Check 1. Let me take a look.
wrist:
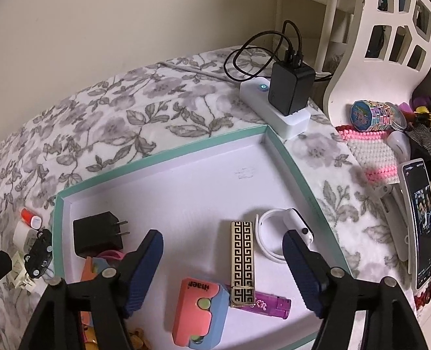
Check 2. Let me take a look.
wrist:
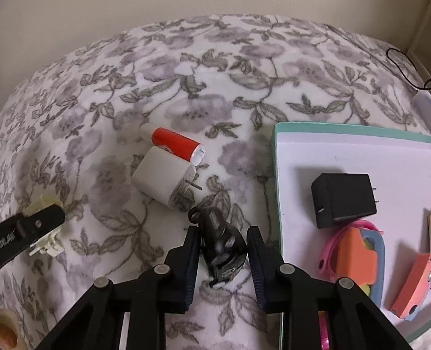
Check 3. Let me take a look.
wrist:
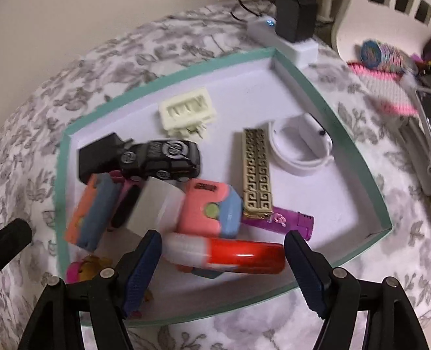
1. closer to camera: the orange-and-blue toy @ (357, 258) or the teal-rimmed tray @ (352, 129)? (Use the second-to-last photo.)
the orange-and-blue toy
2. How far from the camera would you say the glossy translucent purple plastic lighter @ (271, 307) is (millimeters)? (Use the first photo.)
144mm
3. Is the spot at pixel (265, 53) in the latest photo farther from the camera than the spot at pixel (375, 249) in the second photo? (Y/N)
Y
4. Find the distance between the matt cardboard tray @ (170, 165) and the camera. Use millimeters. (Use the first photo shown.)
236mm
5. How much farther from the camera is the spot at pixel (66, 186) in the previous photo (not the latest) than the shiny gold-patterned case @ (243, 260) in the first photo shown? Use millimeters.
38mm
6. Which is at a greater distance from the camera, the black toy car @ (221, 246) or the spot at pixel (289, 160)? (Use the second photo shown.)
the spot at pixel (289, 160)
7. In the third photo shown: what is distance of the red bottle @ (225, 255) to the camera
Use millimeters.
108mm
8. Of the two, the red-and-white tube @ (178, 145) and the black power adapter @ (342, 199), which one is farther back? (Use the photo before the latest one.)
the red-and-white tube
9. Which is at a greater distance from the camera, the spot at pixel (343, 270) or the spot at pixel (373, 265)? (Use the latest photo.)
the spot at pixel (373, 265)
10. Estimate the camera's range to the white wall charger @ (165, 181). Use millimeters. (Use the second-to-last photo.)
159mm
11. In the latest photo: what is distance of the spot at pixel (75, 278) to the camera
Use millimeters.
120mm
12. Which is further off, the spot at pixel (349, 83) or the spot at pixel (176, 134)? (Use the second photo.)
the spot at pixel (349, 83)
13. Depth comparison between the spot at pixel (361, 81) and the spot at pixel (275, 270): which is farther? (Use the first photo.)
the spot at pixel (361, 81)
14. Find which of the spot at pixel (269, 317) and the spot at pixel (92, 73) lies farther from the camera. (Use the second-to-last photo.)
the spot at pixel (92, 73)
